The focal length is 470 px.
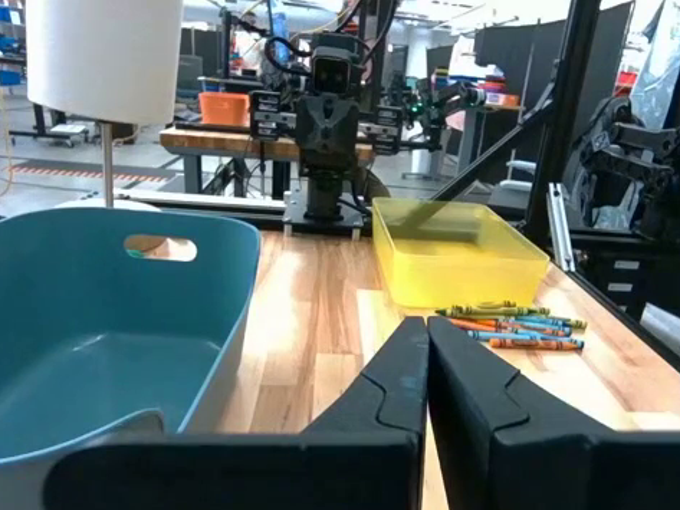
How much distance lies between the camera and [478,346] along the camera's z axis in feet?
0.278

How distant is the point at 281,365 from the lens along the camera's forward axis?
0.416 m

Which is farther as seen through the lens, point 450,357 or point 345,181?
point 345,181

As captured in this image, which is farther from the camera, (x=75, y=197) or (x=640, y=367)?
(x=75, y=197)

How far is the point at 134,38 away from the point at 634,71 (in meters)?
3.177

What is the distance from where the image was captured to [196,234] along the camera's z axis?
1.331 ft

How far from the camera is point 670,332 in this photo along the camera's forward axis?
233.7 centimetres

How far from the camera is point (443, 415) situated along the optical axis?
3.31 inches

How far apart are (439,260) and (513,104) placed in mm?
3660

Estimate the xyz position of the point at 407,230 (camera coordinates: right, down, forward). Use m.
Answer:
(0.112, -0.040, 0.756)

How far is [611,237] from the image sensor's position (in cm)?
79.7

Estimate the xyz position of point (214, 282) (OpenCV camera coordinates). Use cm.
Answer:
(-10.7, 2.4, 41.4)

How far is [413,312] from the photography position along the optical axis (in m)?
0.525

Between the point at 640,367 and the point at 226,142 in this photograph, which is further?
the point at 226,142

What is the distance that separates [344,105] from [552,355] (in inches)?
14.50

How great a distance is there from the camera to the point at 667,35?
2.292 meters

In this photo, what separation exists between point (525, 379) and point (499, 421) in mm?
14

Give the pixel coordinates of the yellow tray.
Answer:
[455, 250]
